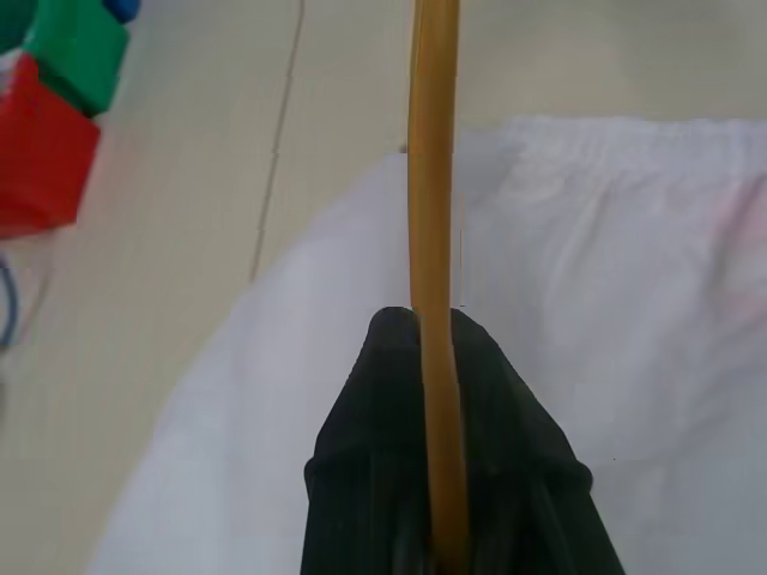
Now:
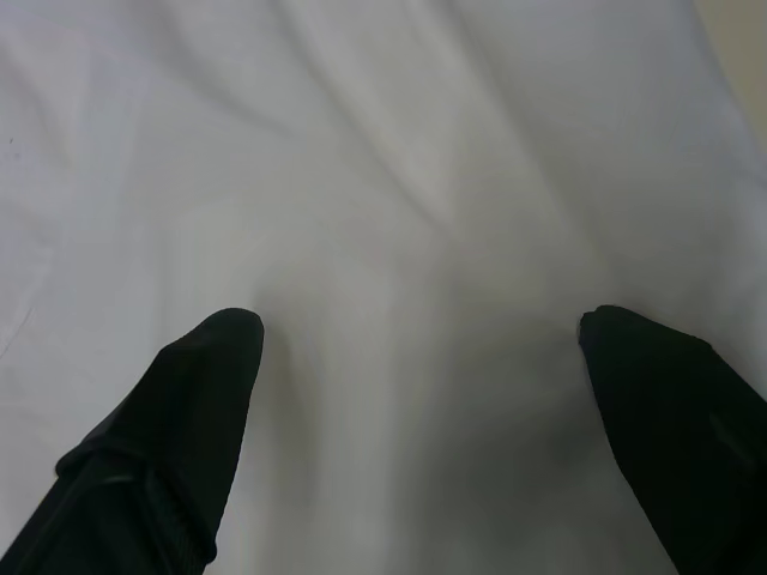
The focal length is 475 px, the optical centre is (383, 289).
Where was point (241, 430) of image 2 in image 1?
on the gripper
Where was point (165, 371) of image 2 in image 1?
on the gripper
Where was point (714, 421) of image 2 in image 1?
on the gripper
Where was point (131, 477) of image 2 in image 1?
on the gripper
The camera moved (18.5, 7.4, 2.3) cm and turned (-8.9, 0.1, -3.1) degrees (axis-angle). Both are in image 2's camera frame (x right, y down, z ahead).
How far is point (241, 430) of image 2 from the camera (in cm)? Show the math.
Match in image 1: it moves with the camera, so can't triangulate
Estimated depth ≈ 8.4 cm
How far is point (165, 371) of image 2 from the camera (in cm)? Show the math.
Match in image 1: it moves with the camera, so can't triangulate
Estimated depth ≈ 7.0 cm
